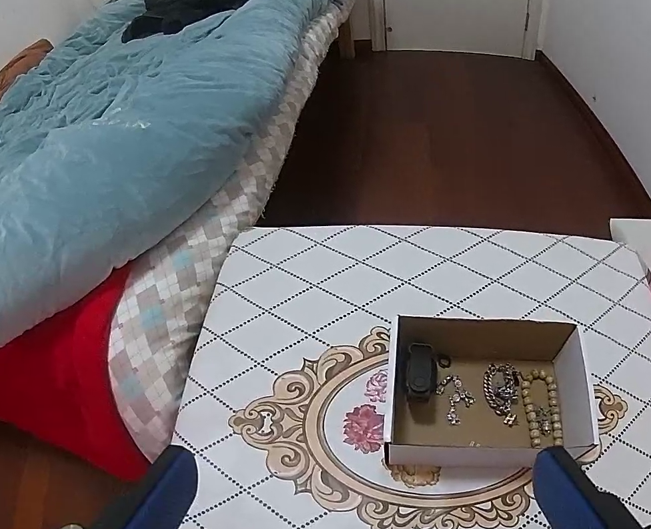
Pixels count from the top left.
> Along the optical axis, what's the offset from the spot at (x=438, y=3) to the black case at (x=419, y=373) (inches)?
-58.6
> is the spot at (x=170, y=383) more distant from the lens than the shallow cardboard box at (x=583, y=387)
yes
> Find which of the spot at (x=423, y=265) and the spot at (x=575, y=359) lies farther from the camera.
spot at (x=423, y=265)
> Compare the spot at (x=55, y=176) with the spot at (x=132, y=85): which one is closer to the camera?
spot at (x=55, y=176)
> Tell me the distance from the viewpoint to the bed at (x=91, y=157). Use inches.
17.9
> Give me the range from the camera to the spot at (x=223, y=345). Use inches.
17.4
